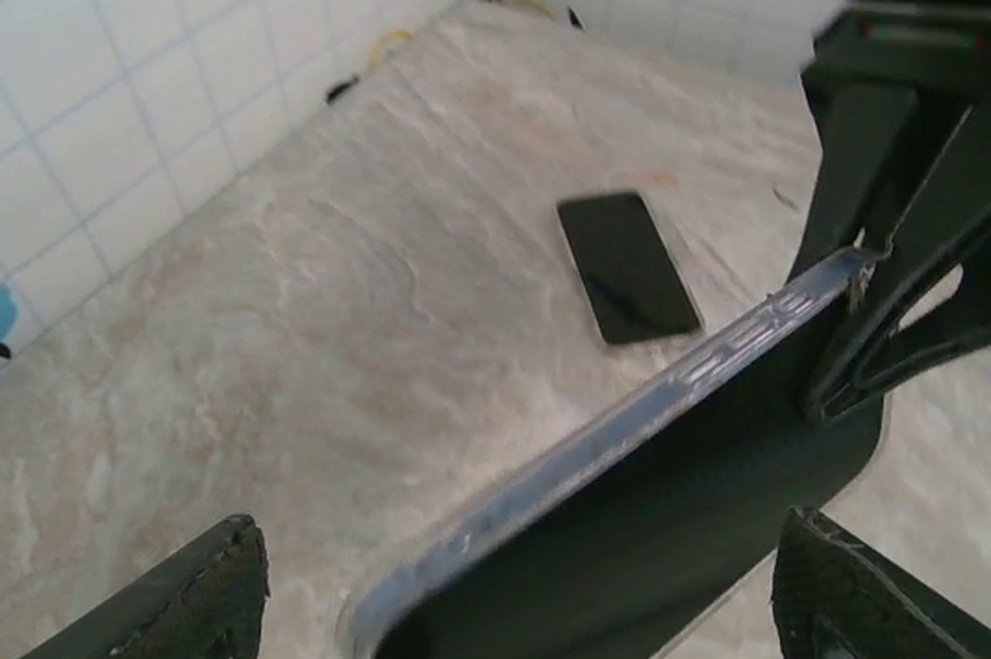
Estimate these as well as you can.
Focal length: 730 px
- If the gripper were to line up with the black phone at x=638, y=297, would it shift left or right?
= right
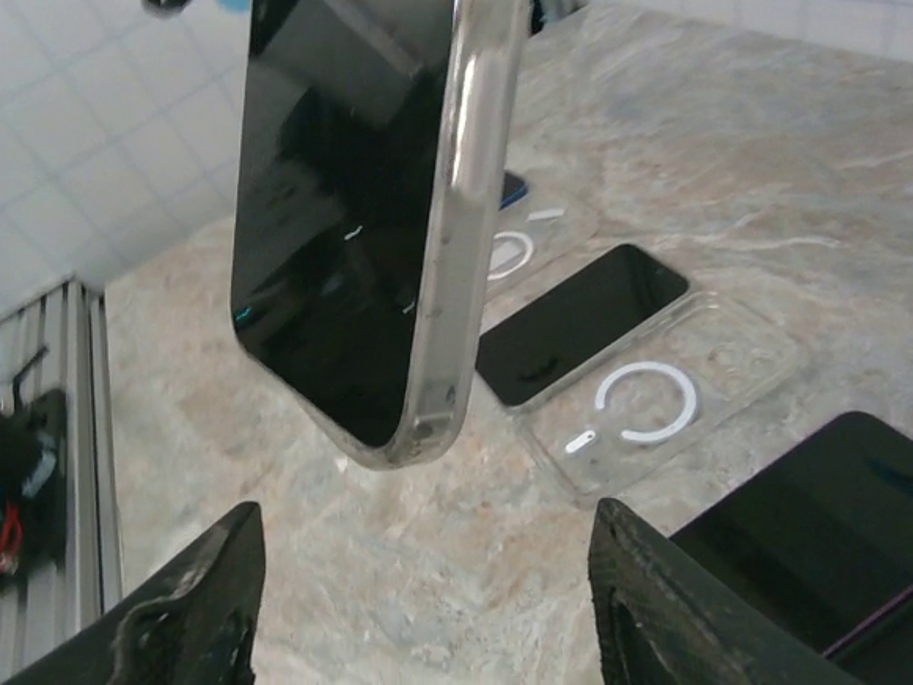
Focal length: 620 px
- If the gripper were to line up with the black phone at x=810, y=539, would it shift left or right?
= right
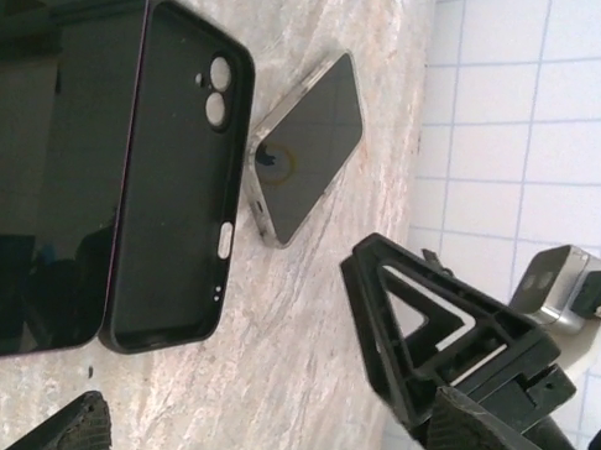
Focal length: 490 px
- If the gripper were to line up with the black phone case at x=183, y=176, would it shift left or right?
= left
